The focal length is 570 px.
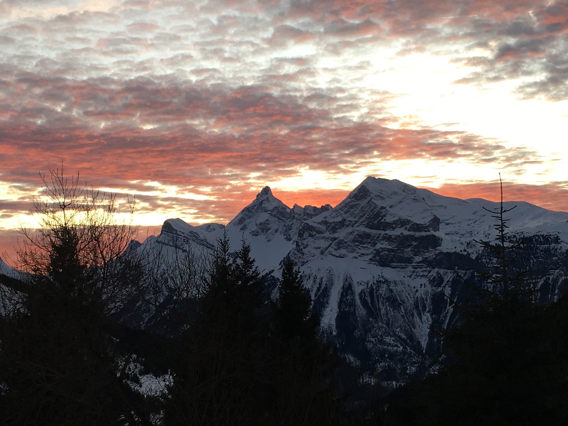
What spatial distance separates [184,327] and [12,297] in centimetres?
1323

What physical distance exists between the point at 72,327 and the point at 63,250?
3636 millimetres

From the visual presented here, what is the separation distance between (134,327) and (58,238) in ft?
20.1

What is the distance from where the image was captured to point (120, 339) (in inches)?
977

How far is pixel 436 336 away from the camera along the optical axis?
23203 mm

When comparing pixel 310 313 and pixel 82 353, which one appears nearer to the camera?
pixel 82 353

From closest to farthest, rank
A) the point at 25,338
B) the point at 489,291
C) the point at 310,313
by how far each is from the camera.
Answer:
the point at 489,291, the point at 25,338, the point at 310,313

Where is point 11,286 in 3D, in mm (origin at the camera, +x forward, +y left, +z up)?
(31156, 14771, -3989)

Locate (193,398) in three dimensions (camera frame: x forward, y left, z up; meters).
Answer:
(18.62, 2.95, -6.01)

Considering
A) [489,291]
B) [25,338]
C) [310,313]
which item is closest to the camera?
[489,291]

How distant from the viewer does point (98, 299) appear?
969 inches

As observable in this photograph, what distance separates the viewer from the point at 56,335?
2430 centimetres

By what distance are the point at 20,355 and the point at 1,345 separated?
2351 millimetres

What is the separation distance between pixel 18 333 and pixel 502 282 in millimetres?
22370

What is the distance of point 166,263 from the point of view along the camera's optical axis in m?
36.5

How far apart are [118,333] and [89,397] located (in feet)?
12.7

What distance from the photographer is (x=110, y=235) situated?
2744cm

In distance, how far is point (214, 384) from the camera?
1883 cm

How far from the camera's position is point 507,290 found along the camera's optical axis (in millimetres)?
20844

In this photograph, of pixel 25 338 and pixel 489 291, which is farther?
pixel 25 338

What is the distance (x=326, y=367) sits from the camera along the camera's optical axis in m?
32.0

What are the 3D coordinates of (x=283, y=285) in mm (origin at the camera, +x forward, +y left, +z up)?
(35188, 43, -4448)
